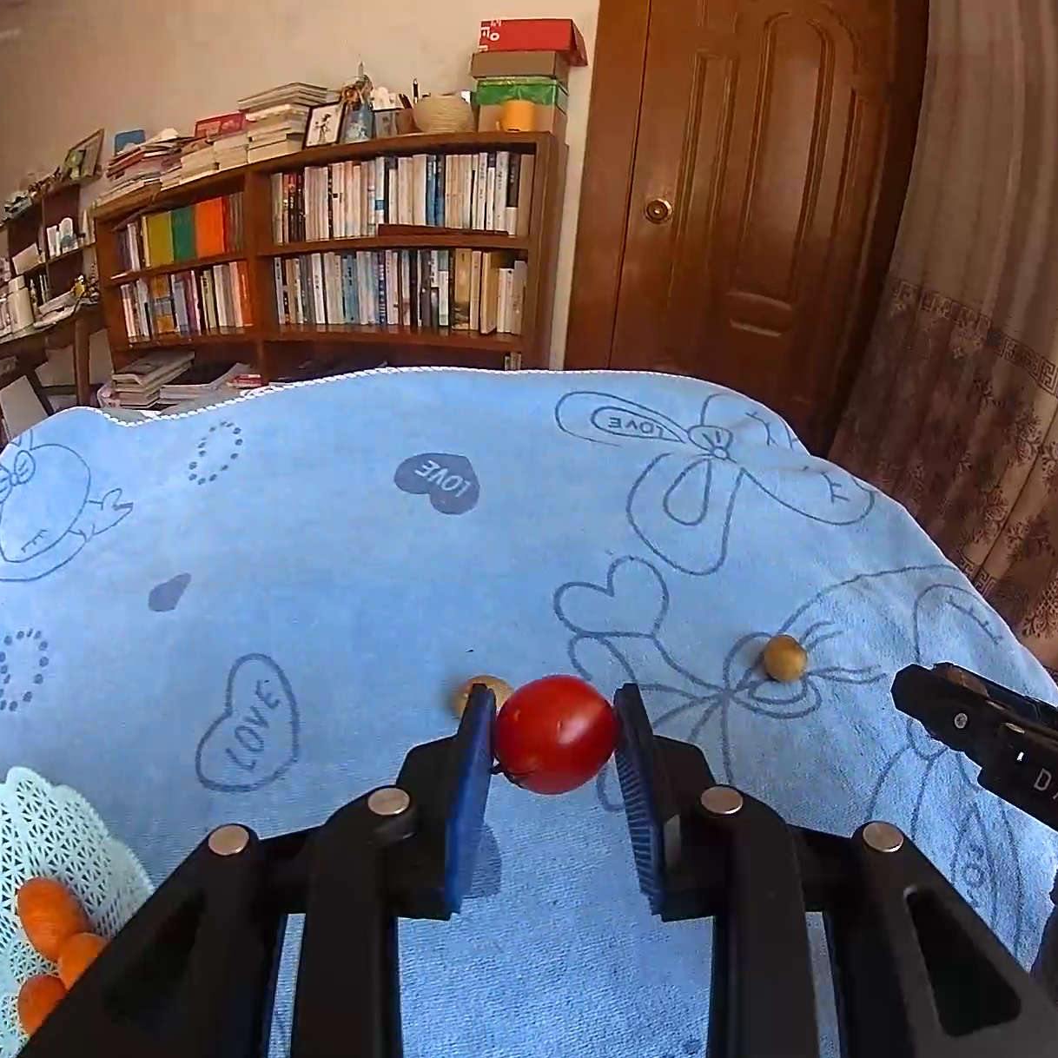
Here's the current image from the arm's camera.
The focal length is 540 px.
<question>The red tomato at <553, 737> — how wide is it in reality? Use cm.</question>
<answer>Best guess: 2.5 centimeters.</answer>
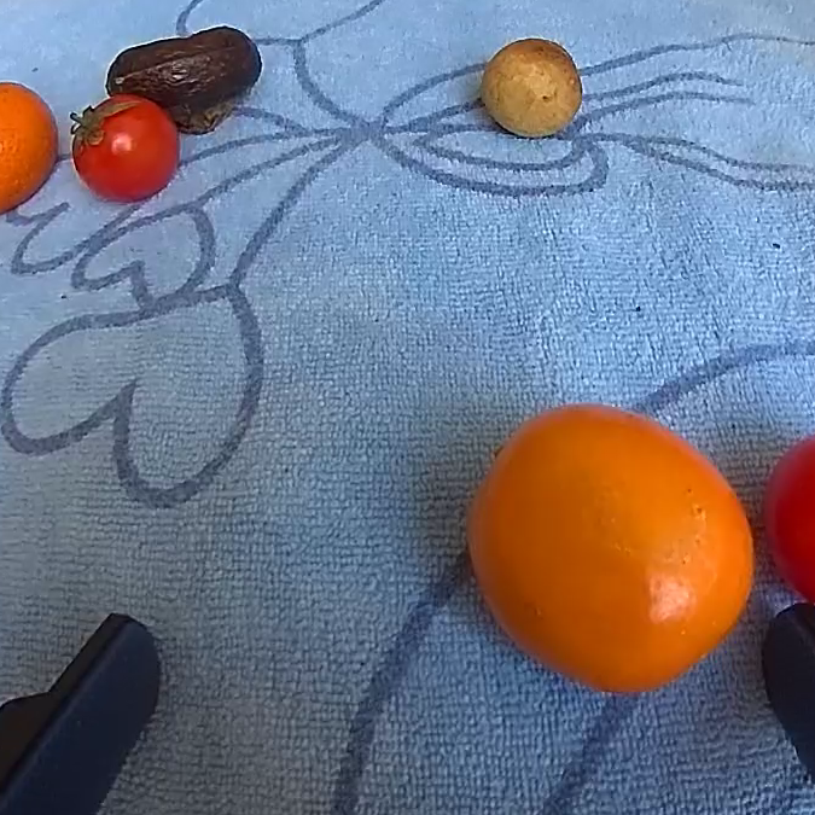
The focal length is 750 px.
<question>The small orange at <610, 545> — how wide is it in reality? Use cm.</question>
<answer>Best guess: 3.9 centimeters.</answer>
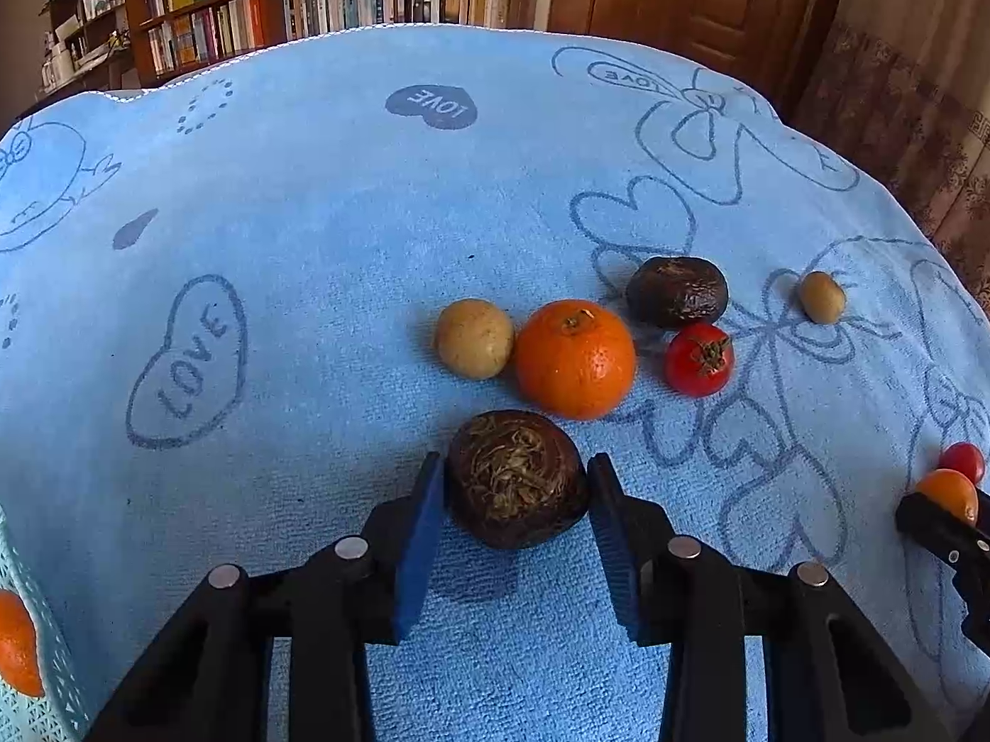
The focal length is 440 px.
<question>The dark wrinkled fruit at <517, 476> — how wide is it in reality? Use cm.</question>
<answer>Best guess: 3.6 centimeters.</answer>
